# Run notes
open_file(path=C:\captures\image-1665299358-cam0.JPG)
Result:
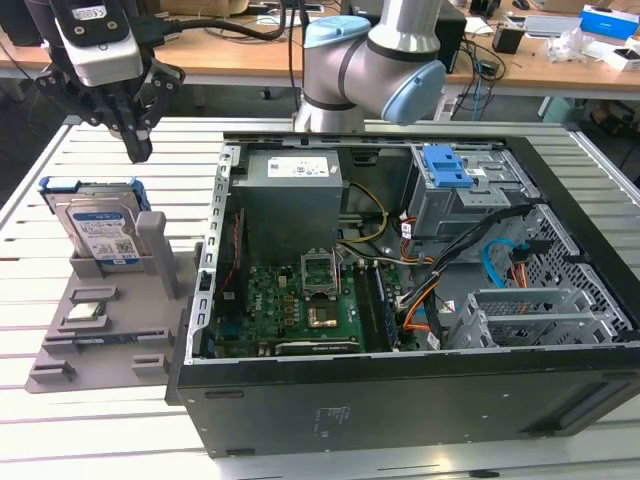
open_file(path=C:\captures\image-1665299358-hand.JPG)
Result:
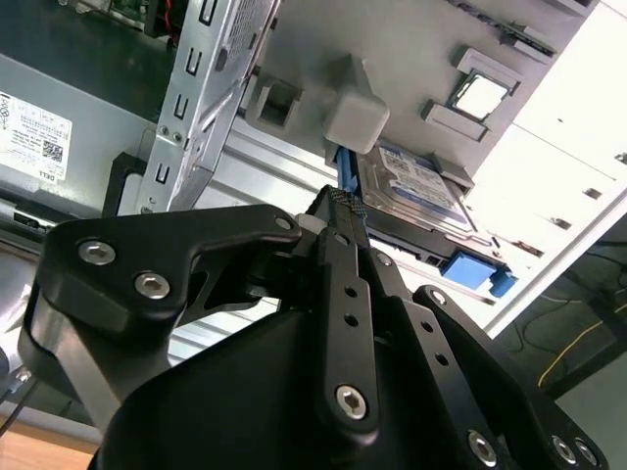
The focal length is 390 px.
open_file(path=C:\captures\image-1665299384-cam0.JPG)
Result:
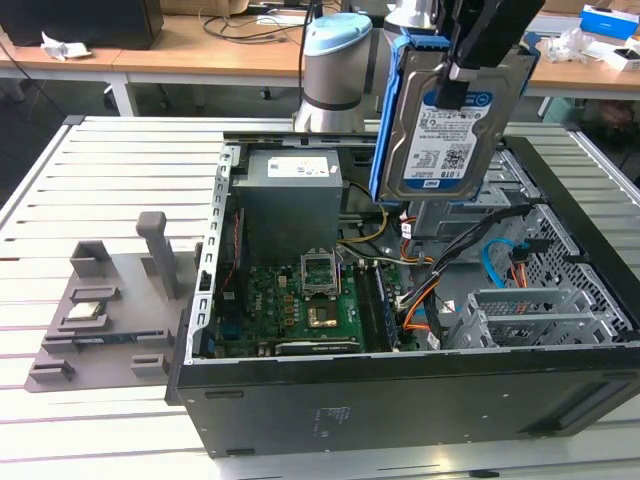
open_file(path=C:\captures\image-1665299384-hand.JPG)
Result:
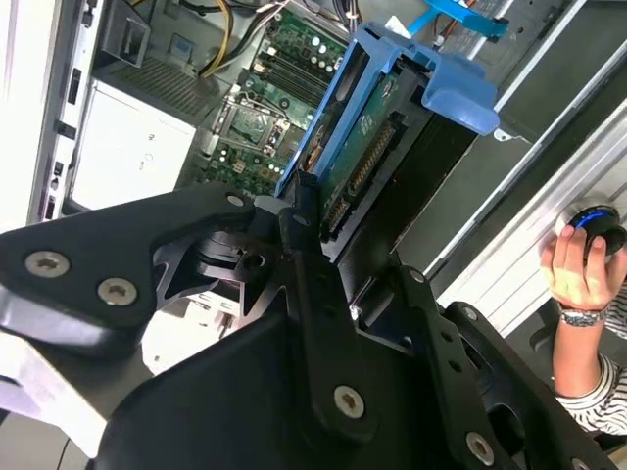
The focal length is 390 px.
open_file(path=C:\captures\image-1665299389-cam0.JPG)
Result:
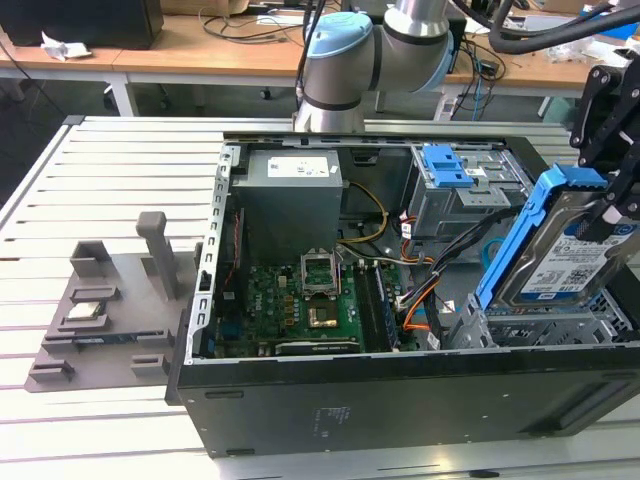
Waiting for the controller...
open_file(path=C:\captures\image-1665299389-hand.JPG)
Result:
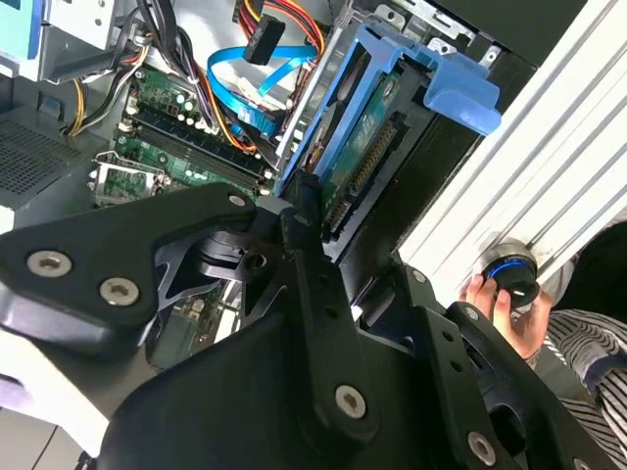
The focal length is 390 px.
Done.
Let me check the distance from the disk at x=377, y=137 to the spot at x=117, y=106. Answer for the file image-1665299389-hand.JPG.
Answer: I'd say 360 millimetres.
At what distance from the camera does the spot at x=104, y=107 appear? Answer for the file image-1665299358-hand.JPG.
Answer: Close to 196 millimetres.
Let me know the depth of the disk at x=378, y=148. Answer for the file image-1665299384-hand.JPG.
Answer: The depth is 115 millimetres.
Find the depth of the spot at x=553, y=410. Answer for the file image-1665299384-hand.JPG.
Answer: Somewhere near 88 millimetres.
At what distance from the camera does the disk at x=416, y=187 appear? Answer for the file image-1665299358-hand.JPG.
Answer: The camera is 280 millimetres from the disk at x=416, y=187.
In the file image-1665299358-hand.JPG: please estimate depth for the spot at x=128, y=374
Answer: Roughly 66 millimetres from the viewpoint.
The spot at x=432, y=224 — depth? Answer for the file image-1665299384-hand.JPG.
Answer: Somewhere near 406 millimetres.
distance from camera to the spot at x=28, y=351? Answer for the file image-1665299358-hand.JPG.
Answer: Maybe 80 millimetres.
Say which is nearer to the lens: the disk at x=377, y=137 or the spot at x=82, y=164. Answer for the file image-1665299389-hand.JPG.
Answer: The disk at x=377, y=137 is closer to the camera.
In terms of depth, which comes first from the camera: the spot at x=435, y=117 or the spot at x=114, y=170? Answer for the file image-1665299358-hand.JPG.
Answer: The spot at x=114, y=170, by the look of it.
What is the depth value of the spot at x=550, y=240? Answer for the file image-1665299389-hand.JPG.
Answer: Around 467 millimetres.
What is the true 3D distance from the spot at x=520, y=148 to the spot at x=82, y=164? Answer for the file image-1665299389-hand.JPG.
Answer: Roughly 443 millimetres.
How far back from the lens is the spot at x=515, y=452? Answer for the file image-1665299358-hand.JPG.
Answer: Somewhere near 81 millimetres.
